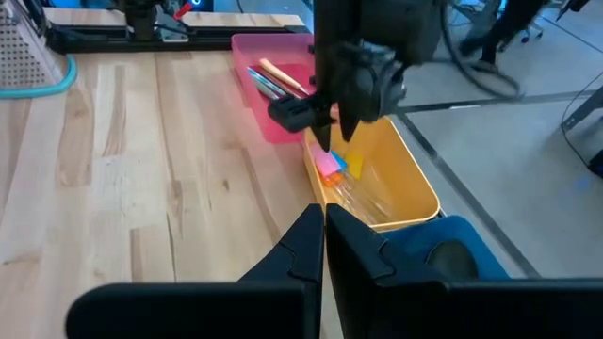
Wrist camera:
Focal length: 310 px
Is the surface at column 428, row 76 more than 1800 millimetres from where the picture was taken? Yes
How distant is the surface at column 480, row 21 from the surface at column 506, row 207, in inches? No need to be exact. 84 inches
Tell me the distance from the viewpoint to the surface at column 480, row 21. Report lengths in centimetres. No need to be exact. 297 centimetres
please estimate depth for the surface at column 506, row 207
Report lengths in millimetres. 1783 millimetres
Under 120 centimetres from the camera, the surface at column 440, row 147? No
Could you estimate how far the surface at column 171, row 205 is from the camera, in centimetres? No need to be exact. 41 centimetres
